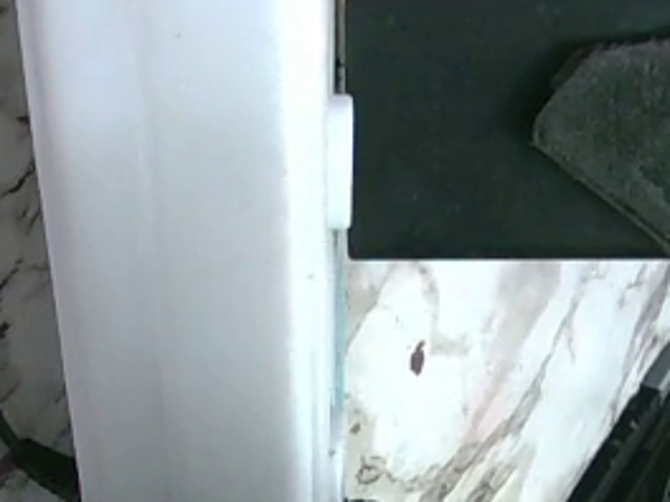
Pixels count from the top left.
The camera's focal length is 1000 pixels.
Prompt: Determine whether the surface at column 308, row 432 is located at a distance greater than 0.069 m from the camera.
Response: Yes

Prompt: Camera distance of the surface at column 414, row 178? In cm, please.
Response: 12.9 cm

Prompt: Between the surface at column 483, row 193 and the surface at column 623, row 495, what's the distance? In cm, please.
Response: 35.6 cm

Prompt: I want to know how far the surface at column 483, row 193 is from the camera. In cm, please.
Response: 12.9 cm

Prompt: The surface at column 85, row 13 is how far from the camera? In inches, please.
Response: 3.7 in

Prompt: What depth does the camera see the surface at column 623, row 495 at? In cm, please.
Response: 44.6 cm

